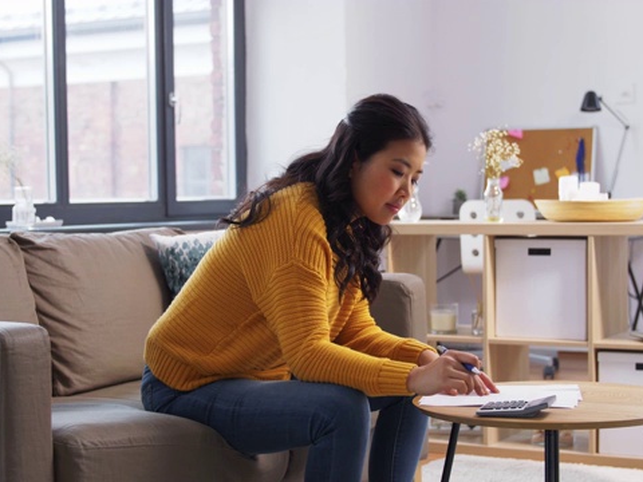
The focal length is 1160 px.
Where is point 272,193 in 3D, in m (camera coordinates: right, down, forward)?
(-0.09, -0.09, 2.22)

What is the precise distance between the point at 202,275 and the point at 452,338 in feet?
6.22

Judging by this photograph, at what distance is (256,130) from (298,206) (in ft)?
10.2

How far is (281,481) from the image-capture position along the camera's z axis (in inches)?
99.2

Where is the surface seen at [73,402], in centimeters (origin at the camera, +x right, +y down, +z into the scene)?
(-57, 37, 266)

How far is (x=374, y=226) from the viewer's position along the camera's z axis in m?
2.36

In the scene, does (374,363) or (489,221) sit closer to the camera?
(374,363)

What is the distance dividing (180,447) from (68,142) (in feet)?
8.34

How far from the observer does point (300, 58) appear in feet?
16.8

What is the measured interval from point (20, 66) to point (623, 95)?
329 centimetres

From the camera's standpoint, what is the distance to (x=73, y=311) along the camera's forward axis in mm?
2864

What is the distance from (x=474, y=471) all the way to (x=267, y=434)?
1591 mm

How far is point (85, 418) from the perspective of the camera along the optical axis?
2.29 m

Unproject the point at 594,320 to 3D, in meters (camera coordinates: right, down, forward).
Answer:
(0.87, 0.26, 3.73)

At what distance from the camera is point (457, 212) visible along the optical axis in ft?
20.7

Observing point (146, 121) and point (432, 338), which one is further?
point (146, 121)

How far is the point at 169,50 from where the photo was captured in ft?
15.7

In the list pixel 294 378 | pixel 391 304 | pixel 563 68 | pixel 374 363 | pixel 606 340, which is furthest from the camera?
pixel 563 68

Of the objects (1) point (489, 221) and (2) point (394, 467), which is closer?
(2) point (394, 467)

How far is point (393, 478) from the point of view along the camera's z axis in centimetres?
226

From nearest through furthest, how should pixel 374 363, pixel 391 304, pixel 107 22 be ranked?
pixel 374 363
pixel 391 304
pixel 107 22

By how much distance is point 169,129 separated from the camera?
15.7 ft

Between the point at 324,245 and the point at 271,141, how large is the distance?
3110mm
